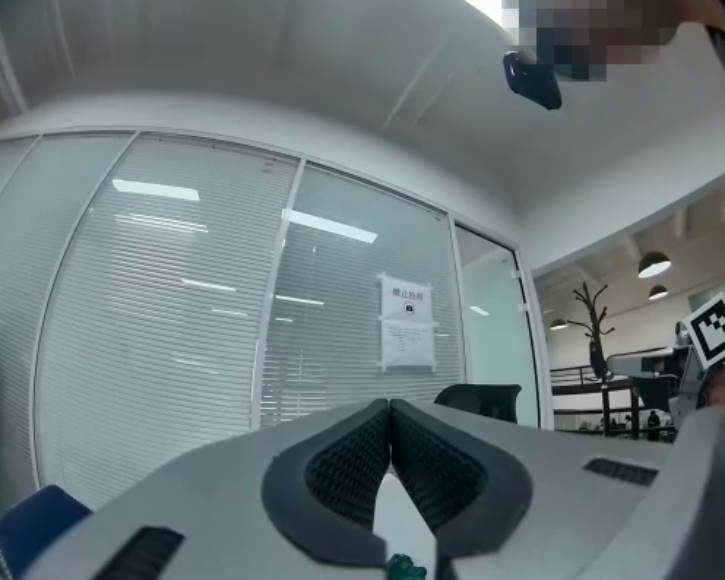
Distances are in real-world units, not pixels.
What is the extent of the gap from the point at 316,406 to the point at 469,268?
1.321 m

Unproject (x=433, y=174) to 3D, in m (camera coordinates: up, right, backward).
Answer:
(0.946, 0.556, -1.611)

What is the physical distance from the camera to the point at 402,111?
1.723 metres

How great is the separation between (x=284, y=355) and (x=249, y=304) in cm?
24.9

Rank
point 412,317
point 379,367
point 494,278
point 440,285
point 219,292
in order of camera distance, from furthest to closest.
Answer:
point 494,278
point 440,285
point 412,317
point 379,367
point 219,292

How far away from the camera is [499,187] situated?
2.052 meters

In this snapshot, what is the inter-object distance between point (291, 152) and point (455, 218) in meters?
1.205

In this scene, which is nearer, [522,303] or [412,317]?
[412,317]

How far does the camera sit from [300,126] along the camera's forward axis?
1.266 meters

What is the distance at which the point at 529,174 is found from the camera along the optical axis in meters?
1.916

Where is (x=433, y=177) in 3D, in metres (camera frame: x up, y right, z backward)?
(0.911, 0.550, -1.598)

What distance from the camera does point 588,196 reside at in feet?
4.259

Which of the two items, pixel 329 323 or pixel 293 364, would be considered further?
pixel 329 323

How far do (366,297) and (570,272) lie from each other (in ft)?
9.014

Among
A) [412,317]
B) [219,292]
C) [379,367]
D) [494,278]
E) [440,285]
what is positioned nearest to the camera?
[219,292]

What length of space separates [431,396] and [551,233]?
1.906 m

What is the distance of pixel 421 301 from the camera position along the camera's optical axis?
1.171 metres

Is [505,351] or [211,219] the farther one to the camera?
[505,351]

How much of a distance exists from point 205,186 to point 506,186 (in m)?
2.858

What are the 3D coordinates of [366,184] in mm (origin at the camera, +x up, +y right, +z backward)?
(660, 13, -1311)

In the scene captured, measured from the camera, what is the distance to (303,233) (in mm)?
1049

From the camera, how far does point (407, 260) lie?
1232mm

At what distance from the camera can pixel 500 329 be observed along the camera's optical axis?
1431 millimetres
